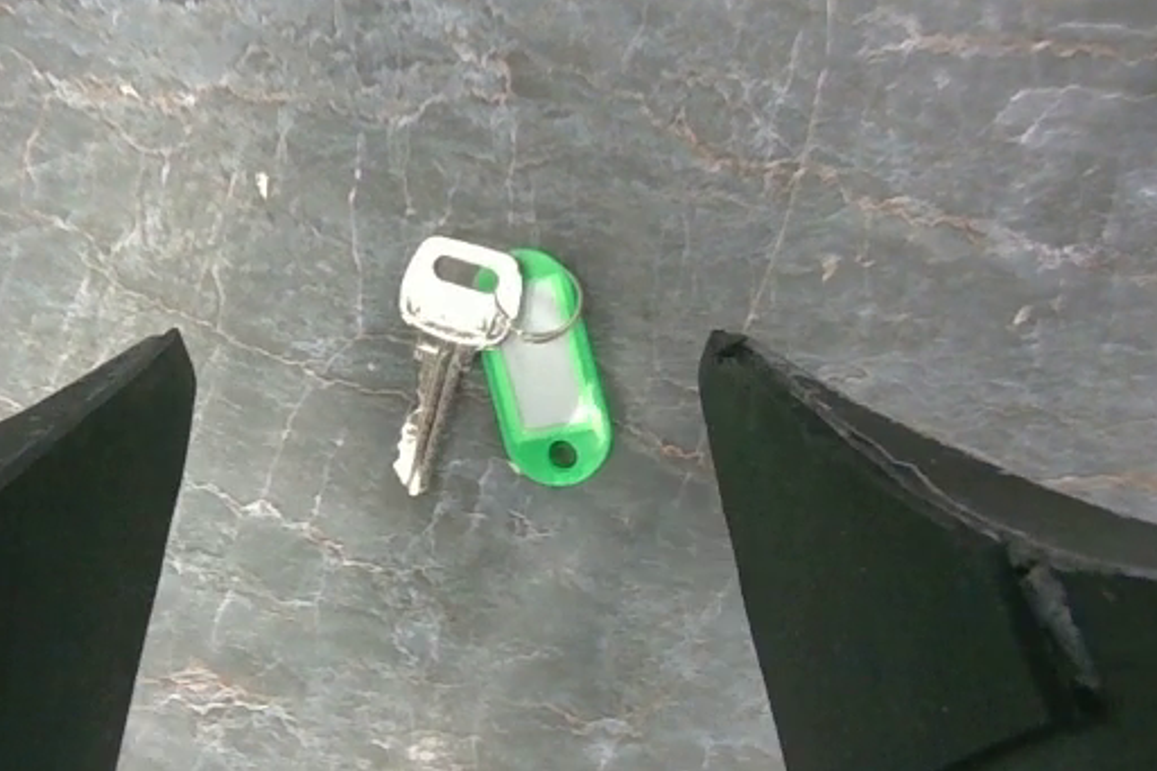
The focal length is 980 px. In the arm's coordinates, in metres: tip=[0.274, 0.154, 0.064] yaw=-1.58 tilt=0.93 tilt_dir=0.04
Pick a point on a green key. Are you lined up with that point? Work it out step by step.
Green key: at (543, 378)
Where the gripper would land, going straight down: (465, 337)
Gap right in the image ~ 0.016 m
Gap up in the image ~ -0.008 m
Image right, in the arm's axes = (cos(yaw), sin(yaw)) = (cos(-1.58), sin(-1.58)) = (-0.009, -1.000)
Image up, in the arm's axes = (-sin(yaw), cos(yaw)) = (1.000, -0.009)
Move = gap right * image right + gap up * image up = 0.016 * (-0.009, -1.000) + (-0.008) * (1.000, -0.009) = (-0.008, -0.016) m
Goal = tip + move = (0.274, 0.154) + (-0.008, -0.016) = (0.266, 0.138) m
Distance to move = sqrt((-0.008)**2 + (-0.016)**2) = 0.018 m
Lined up (within 0.02 m)? 0.018 < 0.02, so yes
